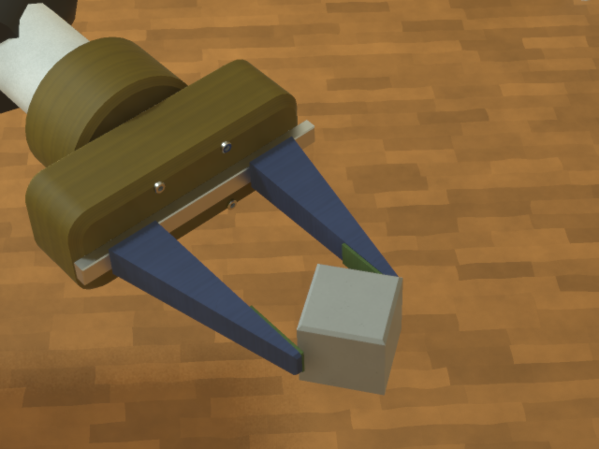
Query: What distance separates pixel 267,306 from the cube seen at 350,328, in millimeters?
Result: Around 1050mm.
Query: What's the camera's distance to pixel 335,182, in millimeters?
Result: Estimated at 1732mm.
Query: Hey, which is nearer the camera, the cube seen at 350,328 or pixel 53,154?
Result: The cube seen at 350,328 is closest.
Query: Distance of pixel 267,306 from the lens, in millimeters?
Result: About 1573mm.
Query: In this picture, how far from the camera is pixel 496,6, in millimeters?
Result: It's roughly 2028mm from the lens.
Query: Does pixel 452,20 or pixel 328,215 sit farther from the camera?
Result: Pixel 452,20, by depth.
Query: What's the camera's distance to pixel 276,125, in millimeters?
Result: Somewhere near 608mm.
